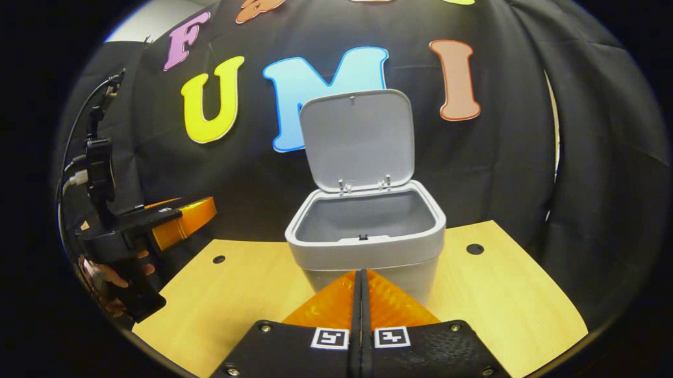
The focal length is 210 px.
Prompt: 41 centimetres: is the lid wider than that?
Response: nope

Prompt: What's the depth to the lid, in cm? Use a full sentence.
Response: Along the camera's viewing axis, the lid is 32.4 centimetres out.

